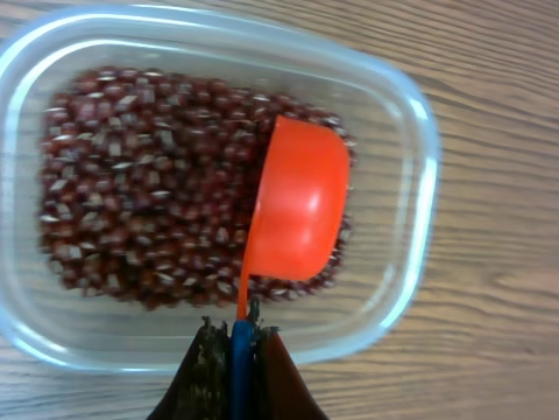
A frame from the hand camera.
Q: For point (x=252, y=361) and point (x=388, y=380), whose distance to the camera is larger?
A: Point (x=388, y=380)
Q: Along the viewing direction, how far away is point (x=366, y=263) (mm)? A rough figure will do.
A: 238 mm
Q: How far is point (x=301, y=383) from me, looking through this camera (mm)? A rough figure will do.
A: 67 mm
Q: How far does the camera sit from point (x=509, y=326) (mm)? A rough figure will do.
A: 296 mm
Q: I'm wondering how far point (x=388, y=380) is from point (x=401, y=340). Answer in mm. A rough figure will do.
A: 30 mm
